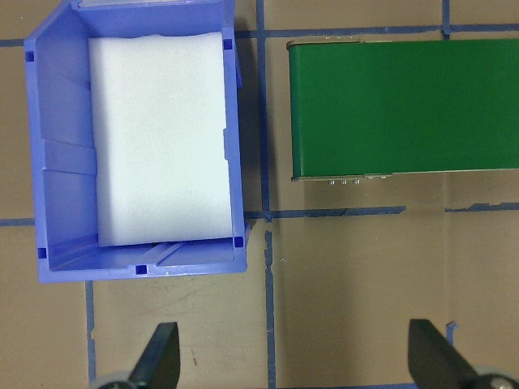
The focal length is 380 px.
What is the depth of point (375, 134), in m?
0.42
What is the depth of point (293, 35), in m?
0.49
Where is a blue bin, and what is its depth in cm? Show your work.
Pixel: (70, 255)
Edge pixels: (31, 142), (237, 132)
Span in pixels = sqrt((237 - 31)^2 + (142 - 132)^2) = 206 px
Actual span ≈ 20.2 cm
Distance from the camera = focal length * actual span / span in pixels = 380 * 20.2 / 206 = 37.3 cm
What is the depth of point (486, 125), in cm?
42.1
